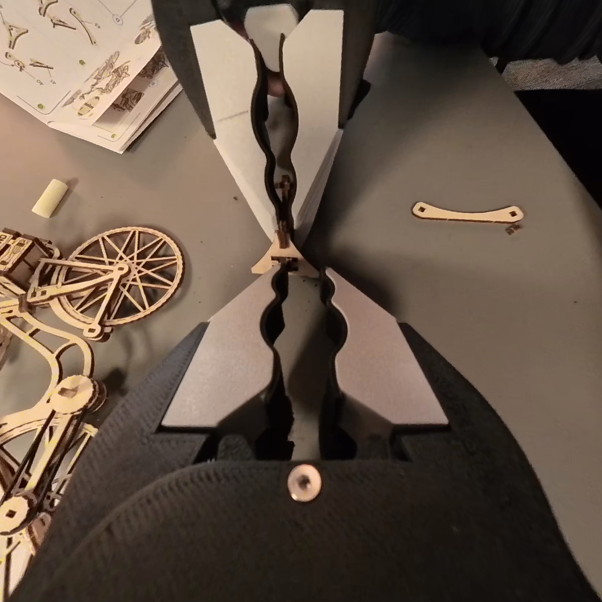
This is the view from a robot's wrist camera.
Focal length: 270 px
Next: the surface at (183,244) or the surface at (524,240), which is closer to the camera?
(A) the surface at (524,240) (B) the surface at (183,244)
(A)
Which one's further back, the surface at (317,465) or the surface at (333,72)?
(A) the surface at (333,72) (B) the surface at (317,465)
(A)
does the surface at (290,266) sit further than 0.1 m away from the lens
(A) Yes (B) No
(A)
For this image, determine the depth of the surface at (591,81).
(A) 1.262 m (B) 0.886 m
(B)
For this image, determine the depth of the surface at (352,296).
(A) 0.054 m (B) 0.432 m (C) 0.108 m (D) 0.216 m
(C)
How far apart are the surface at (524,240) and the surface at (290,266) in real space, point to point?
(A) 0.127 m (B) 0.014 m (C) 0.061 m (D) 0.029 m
(A)
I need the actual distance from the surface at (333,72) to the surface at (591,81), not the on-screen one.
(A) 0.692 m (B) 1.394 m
(B)
